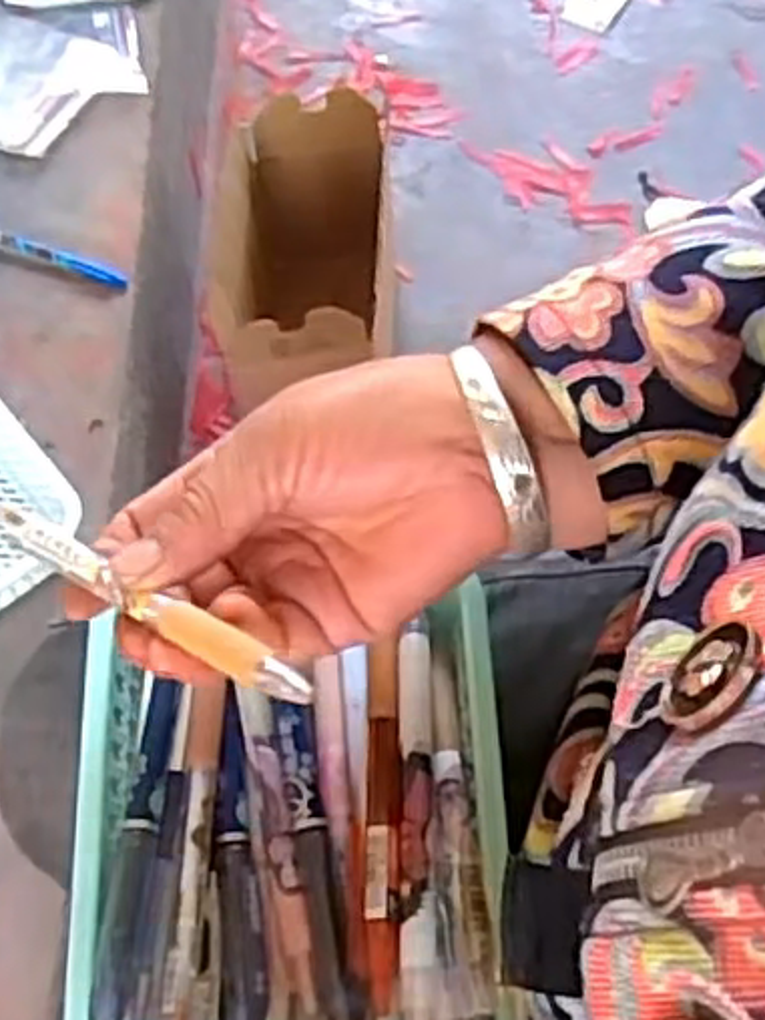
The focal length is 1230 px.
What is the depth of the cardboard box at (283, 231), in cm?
96.5
